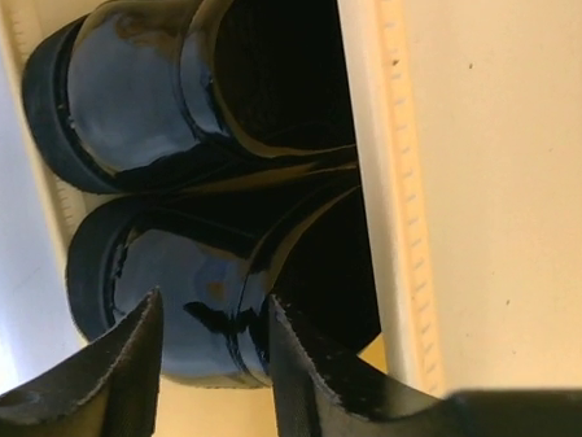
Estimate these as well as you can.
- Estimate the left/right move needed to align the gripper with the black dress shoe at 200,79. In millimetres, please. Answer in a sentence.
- The sideways correction needed to align the end effector with the black dress shoe at 200,79 is 3 millimetres left.
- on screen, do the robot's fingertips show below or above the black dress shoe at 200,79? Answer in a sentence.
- In the photo, the robot's fingertips are below the black dress shoe at 200,79.
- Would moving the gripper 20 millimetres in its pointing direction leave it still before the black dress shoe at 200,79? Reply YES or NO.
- YES.
